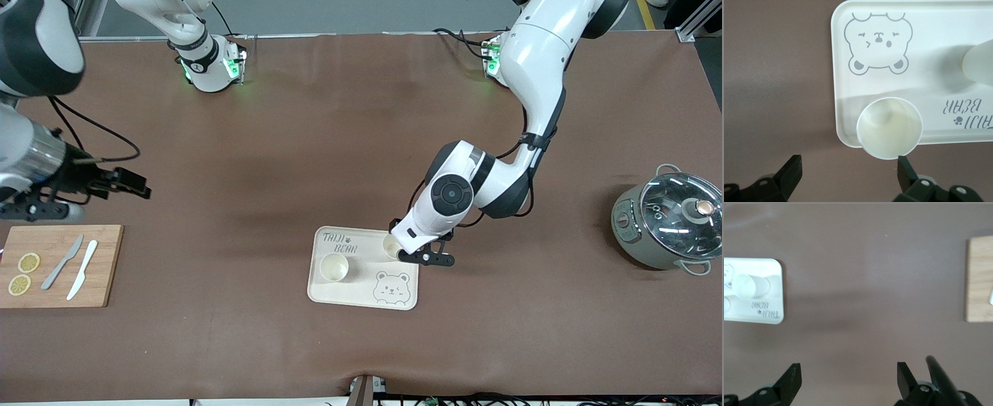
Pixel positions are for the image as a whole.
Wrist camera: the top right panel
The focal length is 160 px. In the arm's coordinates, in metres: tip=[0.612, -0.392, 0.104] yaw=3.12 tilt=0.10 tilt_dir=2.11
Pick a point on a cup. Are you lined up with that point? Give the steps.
Cup: at (889, 127)
Spot straight below the gripper: (850, 129)
Offset right in the picture: about 0.064 m
Offset up in the picture: about 0.004 m
Picture right, in the arm's axes = (cos(yaw), sin(yaw)) = (cos(3.12), sin(3.12)) = (-1.000, 0.022)
Picture up, in the arm's axes = (-sin(yaw), cos(yaw)) = (-0.022, -1.000)
Move = offset right * picture right + offset up * picture up = 0.064 * (-1.000, 0.022) + 0.004 * (-0.022, -1.000) = (-0.064, -0.003) m
Target = tip + move = (0.612, -0.392) + (-0.064, -0.003) = (0.548, -0.395) m
Length of the move = sqrt((-0.064)^2 + (-0.003)^2) = 0.064 m
Lined up (within 0.02 m)? 0.064 >= 0.02, so no
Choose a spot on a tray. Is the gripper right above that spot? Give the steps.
Tray: at (934, 50)
Spot straight below the gripper: (850, 129)
Offset right in the picture: about 0.134 m
Offset up in the picture: about 0.125 m
Picture right, in the arm's axes = (cos(yaw), sin(yaw)) = (cos(3.12), sin(3.12)) = (-1.000, 0.022)
Picture up, in the arm's axes = (-sin(yaw), cos(yaw)) = (-0.022, -1.000)
Move = offset right * picture right + offset up * picture up = 0.134 * (-1.000, 0.022) + 0.125 * (-0.022, -1.000) = (-0.137, -0.122) m
Target = tip + move = (0.612, -0.392) + (-0.137, -0.122) = (0.475, -0.514) m
Length of the move = sqrt((-0.137)^2 + (-0.122)^2) = 0.183 m
Lined up (within 0.02 m)? 0.183 >= 0.02, so no
